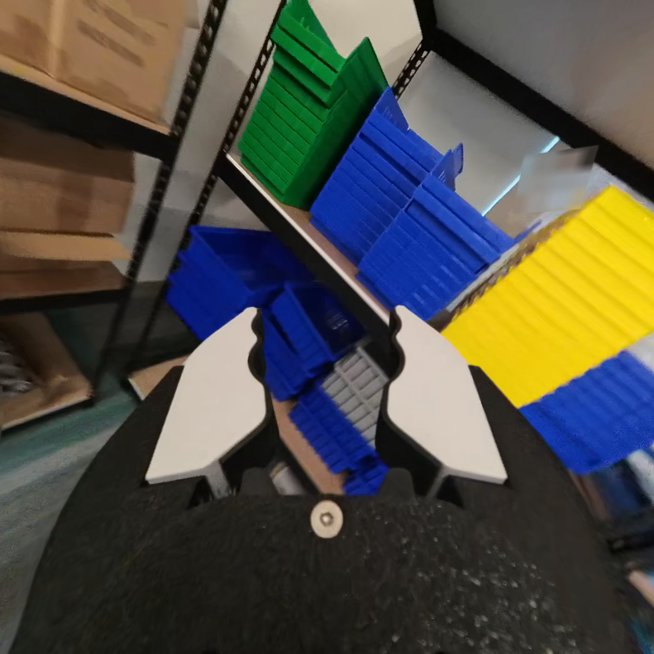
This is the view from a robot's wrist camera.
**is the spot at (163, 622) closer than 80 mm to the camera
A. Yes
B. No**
A

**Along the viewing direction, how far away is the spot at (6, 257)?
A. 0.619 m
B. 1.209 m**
A

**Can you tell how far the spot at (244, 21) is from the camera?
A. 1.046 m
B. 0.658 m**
A

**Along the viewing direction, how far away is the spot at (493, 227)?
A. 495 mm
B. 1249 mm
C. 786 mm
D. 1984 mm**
A

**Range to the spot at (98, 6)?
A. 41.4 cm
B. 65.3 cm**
A

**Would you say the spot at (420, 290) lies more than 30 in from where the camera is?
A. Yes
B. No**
B

